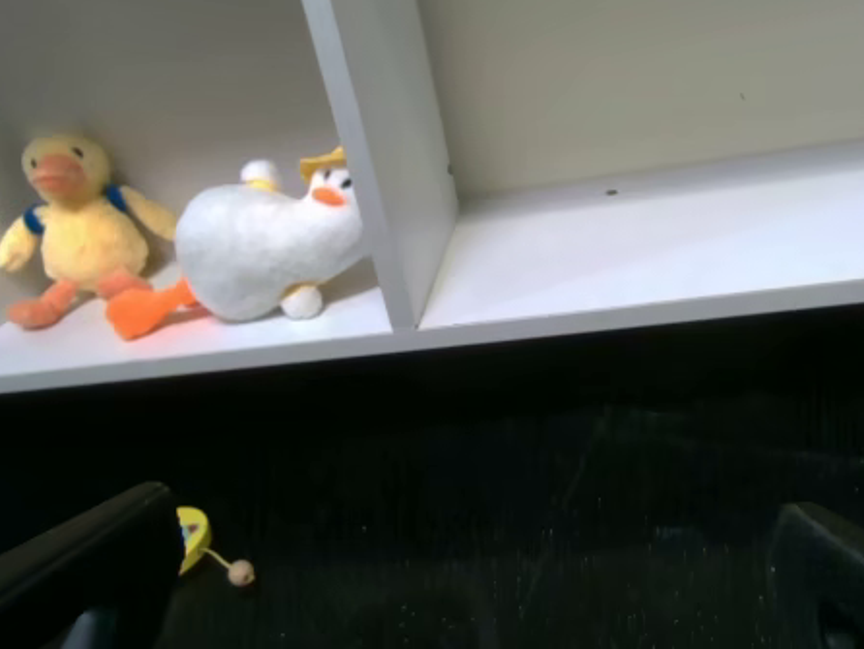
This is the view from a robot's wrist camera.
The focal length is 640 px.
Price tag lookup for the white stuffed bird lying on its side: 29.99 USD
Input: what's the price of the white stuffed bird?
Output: 29.99 USD
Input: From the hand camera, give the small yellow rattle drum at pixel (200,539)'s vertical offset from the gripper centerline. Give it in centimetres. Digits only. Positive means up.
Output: -19.4
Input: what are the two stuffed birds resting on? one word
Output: shelf
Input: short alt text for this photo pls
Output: Two stuffed birds in a white cubby
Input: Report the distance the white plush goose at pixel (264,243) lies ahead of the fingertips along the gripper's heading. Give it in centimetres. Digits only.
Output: 23.7
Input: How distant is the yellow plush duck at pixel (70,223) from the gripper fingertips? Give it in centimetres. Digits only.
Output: 43.4
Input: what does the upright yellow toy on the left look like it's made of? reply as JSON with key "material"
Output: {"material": "plush fabric"}
